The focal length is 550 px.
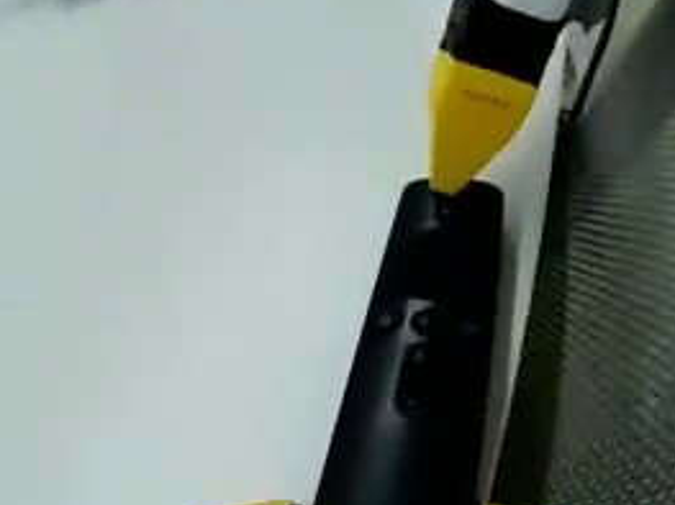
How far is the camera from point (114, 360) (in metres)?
0.167

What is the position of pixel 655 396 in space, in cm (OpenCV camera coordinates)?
(9.2, 4.3, 13.6)

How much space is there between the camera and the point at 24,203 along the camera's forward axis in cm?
23.2

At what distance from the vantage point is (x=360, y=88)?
0.272m

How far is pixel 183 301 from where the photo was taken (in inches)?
7.15

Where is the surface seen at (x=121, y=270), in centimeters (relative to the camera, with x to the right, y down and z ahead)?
(-8.2, 0.7, 19.5)

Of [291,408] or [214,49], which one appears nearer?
[291,408]

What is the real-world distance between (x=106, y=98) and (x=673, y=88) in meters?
0.297

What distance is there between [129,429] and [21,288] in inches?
3.45

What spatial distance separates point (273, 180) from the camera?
0.735 ft

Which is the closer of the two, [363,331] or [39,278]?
[363,331]

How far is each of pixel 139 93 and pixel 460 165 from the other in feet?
0.698

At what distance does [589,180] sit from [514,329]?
8.9cm

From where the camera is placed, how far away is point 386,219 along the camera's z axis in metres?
0.200

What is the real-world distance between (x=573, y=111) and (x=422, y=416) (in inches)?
7.29

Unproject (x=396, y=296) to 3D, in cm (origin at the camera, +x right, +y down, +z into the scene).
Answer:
(1.6, 1.2, 15.0)

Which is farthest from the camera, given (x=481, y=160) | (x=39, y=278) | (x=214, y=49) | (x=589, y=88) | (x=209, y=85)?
(x=214, y=49)

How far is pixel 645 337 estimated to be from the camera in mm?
150

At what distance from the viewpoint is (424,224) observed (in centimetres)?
16.8

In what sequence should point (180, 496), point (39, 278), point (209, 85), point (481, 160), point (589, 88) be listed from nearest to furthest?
point (180, 496) → point (481, 160) → point (39, 278) → point (589, 88) → point (209, 85)

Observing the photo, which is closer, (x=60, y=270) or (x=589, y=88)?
(x=60, y=270)

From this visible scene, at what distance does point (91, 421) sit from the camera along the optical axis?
5.92 inches

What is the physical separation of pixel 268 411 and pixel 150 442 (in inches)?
1.44
